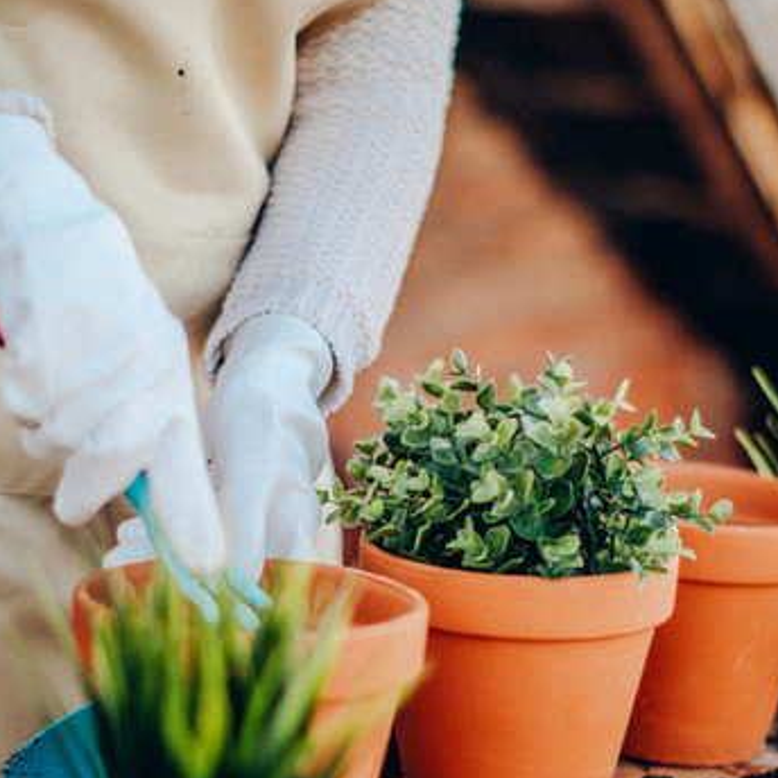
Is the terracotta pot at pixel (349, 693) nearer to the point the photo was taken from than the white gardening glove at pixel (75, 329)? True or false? True.
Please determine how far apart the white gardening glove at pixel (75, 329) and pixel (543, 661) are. It's about 255 mm.
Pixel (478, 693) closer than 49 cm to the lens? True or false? False.
